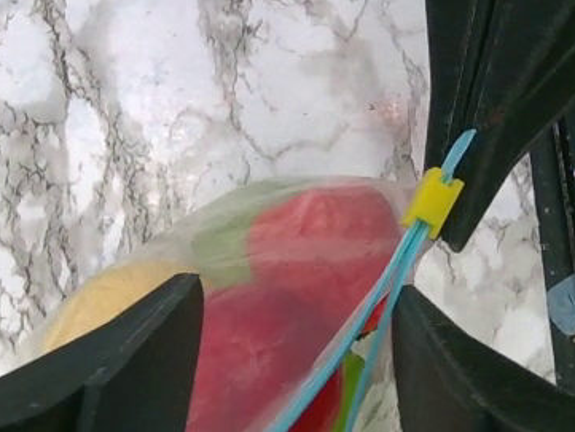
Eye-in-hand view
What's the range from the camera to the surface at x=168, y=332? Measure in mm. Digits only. 109
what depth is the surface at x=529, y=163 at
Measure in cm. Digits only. 41.0
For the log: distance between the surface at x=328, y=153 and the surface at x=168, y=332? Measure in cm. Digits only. 30.5
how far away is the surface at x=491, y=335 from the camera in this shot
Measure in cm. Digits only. 38.0
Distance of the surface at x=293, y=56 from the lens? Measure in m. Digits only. 0.421
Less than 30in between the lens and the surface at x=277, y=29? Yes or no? Yes
